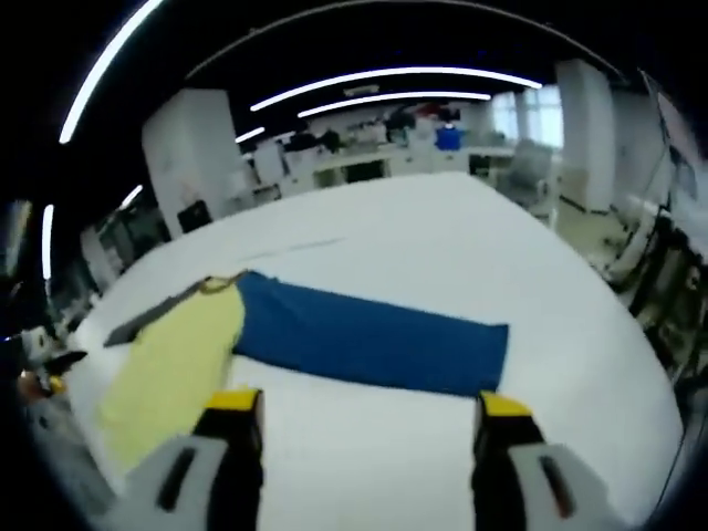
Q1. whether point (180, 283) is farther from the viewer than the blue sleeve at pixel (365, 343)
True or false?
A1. True.

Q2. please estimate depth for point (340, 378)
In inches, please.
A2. 8.3 in.

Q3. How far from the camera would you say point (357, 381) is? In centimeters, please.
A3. 20.4 cm.

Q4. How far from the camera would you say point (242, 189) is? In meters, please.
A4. 2.259 m.

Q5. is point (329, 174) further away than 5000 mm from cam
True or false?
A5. False.

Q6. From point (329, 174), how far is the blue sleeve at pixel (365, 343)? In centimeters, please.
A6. 278.0 cm.

